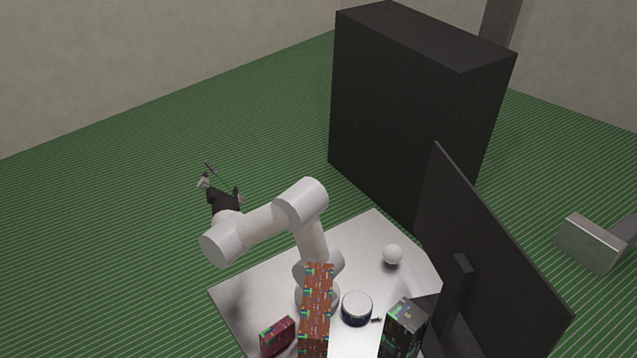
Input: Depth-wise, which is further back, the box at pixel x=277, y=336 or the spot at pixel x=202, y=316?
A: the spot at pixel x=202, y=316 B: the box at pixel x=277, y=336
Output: A
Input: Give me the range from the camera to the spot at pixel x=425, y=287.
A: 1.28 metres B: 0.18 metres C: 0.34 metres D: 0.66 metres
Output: A
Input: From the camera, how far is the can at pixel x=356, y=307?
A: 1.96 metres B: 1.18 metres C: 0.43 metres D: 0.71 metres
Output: B
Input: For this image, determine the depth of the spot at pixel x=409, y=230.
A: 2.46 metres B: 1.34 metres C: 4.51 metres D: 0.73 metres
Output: A
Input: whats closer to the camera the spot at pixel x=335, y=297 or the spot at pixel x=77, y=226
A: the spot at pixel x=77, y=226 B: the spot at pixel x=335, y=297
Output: B
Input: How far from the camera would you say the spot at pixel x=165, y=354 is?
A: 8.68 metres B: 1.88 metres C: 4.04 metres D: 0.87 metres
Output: B
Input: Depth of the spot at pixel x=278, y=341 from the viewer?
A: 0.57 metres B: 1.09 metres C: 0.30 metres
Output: B
